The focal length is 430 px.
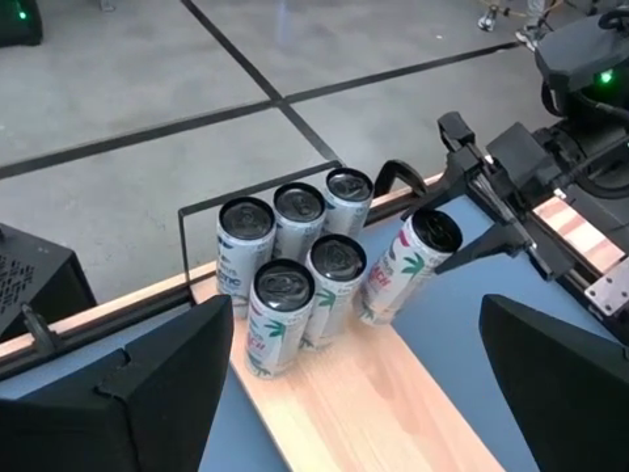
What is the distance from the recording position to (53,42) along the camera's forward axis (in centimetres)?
214.6

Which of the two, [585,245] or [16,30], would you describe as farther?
[16,30]

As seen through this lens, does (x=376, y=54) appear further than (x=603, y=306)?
Yes

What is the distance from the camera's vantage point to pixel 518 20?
339.0 centimetres

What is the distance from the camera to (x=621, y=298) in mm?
665

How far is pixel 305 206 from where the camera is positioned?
0.422m

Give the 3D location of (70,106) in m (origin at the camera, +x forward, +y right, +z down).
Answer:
(1.863, -1.073, -0.566)

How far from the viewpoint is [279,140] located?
198.2 cm

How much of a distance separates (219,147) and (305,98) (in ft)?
2.025

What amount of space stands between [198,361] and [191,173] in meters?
1.746

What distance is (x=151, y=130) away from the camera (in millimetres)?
1863

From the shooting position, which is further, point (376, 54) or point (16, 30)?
point (376, 54)

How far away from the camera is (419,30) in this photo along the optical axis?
307.6 cm

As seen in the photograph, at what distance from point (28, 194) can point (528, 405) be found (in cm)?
180.7

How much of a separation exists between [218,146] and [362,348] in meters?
1.534

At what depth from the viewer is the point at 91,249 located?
142.9 centimetres

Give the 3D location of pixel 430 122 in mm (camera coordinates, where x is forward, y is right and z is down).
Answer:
(2332, 637, -623)
